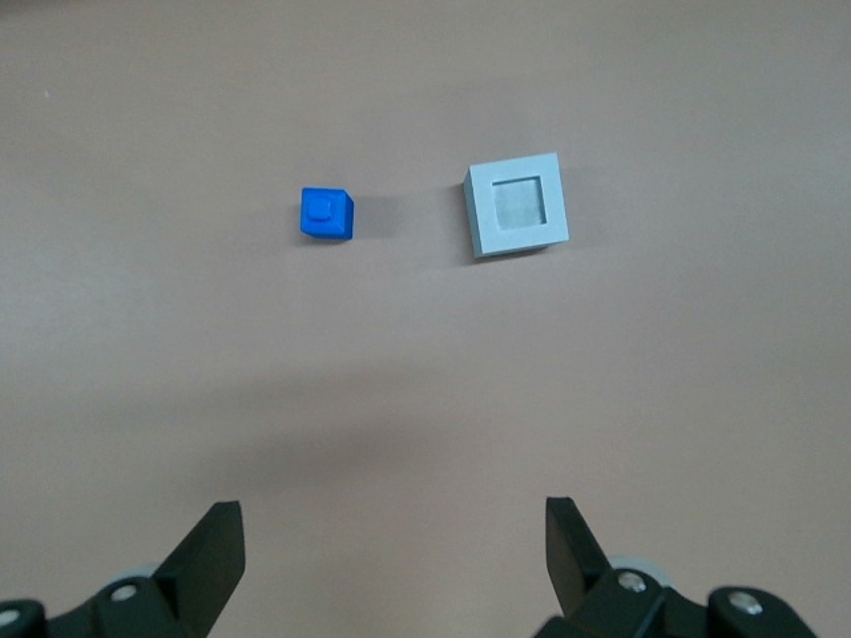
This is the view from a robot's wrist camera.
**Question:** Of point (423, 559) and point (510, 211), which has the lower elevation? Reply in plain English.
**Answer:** The one that's lower is point (423, 559).

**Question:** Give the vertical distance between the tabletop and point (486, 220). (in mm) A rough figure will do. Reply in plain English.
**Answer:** Relative to the tabletop, the height of point (486, 220) is 78mm.

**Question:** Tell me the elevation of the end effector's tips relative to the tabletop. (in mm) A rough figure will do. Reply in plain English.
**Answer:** The tool tip's height over the tabletop is 451mm.

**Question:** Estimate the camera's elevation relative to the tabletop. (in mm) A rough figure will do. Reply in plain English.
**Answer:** The camera is 604mm above the tabletop.

